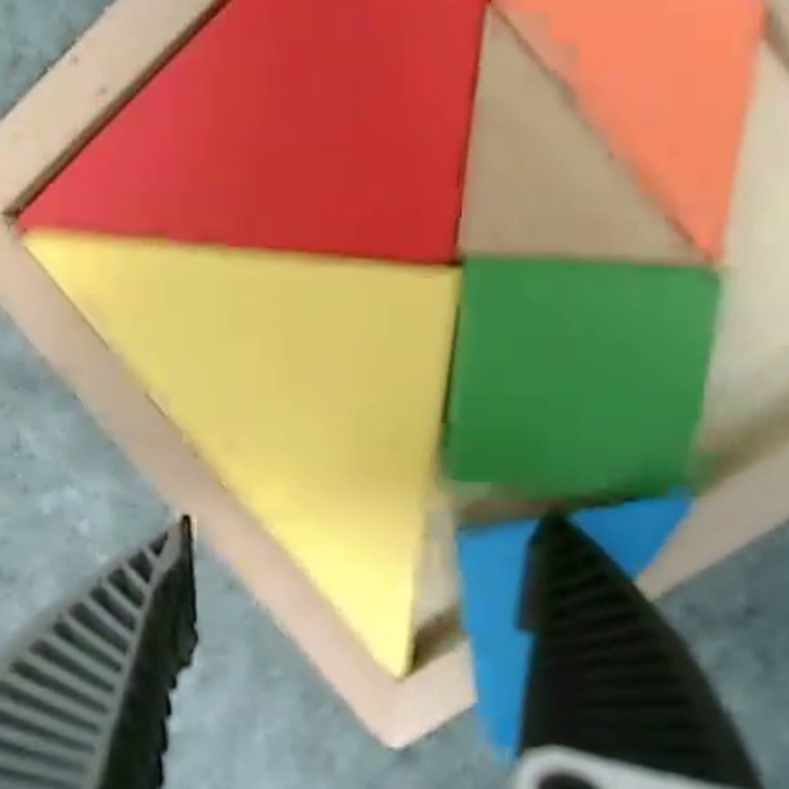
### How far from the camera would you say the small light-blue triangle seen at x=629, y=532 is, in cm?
The small light-blue triangle seen at x=629, y=532 sits about 12.6 centimeters away.

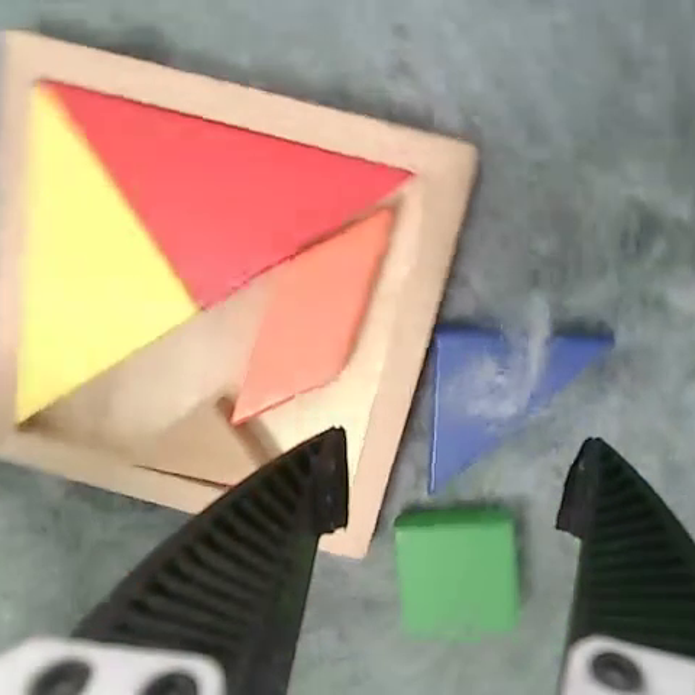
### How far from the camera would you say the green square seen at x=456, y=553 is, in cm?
The green square seen at x=456, y=553 sits about 20.0 centimeters away.

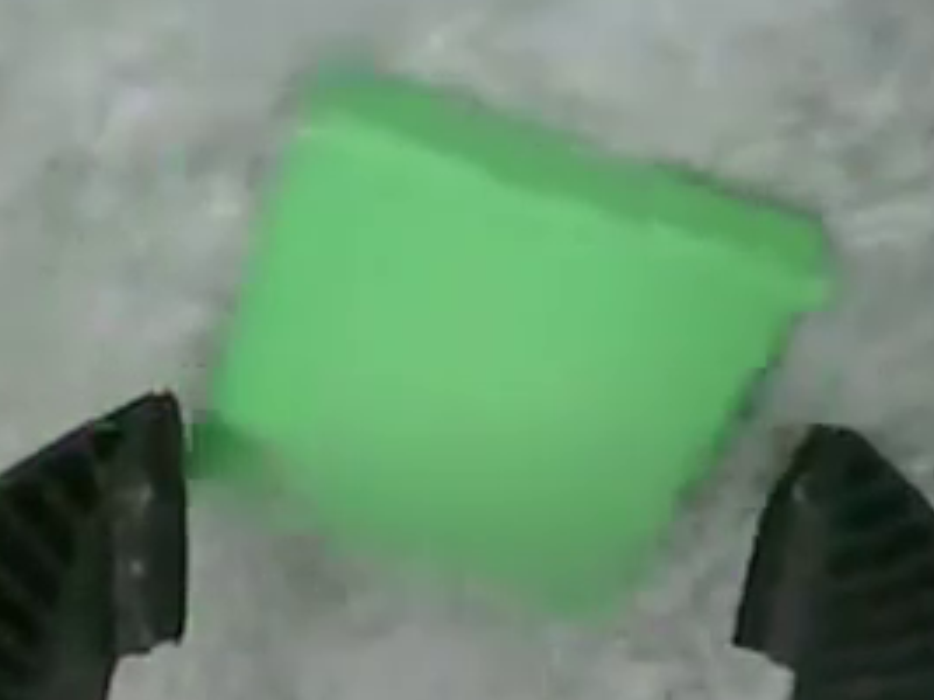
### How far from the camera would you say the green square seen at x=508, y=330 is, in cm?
The green square seen at x=508, y=330 sits about 11.9 centimeters away.

